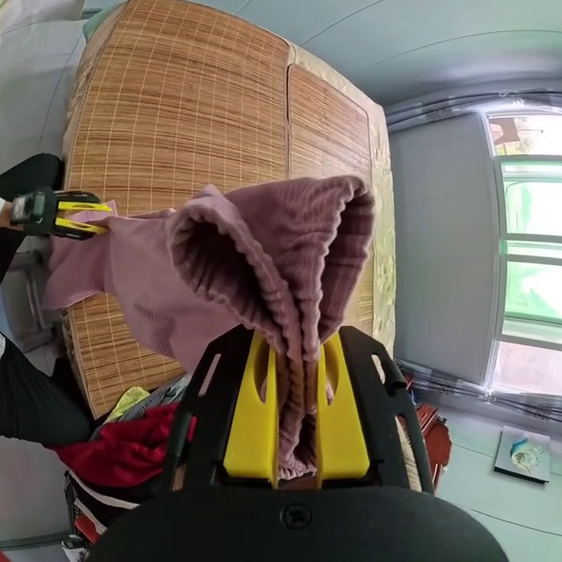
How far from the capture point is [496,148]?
1814mm

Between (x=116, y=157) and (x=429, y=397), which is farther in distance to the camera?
(x=429, y=397)

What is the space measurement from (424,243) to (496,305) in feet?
3.28

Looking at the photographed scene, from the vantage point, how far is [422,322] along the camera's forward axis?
246.9 cm

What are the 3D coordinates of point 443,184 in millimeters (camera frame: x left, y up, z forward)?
(-1627, 1075, 2187)

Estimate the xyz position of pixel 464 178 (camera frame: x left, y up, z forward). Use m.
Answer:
(-1.796, 1.135, 2.030)

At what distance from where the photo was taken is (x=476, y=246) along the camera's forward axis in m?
2.03

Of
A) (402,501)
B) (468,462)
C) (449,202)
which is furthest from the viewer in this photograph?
(449,202)

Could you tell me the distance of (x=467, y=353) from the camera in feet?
7.02

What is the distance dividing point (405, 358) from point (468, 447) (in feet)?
4.15

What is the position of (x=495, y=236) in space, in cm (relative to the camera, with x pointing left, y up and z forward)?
(-206.4, 54.2, 189.0)

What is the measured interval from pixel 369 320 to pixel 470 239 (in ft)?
4.79

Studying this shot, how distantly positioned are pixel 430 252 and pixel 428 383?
1511 mm

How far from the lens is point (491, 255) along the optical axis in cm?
193.3

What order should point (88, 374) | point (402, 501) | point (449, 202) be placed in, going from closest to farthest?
point (402, 501) → point (88, 374) → point (449, 202)

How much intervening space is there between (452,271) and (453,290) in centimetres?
19.7

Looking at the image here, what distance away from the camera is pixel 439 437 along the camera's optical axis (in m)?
1.71

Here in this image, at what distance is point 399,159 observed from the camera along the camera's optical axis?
2.46 metres

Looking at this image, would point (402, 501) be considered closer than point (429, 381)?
Yes

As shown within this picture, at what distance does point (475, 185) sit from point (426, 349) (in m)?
1.86

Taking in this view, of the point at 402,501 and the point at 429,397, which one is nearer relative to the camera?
the point at 402,501

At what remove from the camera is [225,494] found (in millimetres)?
42

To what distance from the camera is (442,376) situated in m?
2.32
